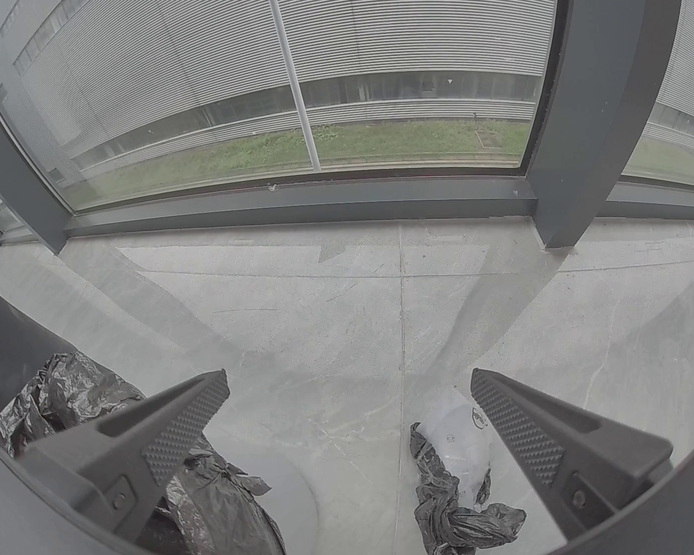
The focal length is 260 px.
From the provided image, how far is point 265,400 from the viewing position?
333 mm

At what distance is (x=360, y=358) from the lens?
1.136 ft

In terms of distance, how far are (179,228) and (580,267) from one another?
0.80m

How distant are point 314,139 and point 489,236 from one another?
34.8 centimetres

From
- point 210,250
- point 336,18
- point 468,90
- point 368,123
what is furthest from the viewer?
point 210,250

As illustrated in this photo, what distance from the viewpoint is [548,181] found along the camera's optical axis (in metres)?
0.33

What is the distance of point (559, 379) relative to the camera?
281 millimetres

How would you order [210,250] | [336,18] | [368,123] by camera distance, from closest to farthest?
1. [336,18]
2. [368,123]
3. [210,250]

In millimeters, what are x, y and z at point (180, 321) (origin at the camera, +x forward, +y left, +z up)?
(408, 289, -83)

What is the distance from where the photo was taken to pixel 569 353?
292mm

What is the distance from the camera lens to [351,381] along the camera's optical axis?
1.096 ft

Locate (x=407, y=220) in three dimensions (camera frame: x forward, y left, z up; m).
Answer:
(0.443, -0.107, 0.098)

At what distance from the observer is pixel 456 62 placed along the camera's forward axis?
11.05 inches

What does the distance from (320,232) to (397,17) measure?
0.36m

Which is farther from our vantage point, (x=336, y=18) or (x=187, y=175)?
(x=187, y=175)

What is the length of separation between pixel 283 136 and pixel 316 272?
252 millimetres

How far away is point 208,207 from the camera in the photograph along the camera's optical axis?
49.6cm

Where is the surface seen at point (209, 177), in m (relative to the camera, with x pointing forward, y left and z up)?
(0.507, 0.306, 0.216)

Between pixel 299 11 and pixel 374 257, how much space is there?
15.26 inches

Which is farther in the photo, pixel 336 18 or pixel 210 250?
pixel 210 250

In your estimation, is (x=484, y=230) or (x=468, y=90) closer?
(x=468, y=90)

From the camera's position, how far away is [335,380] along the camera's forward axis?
1.106ft

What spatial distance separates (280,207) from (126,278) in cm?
40.7
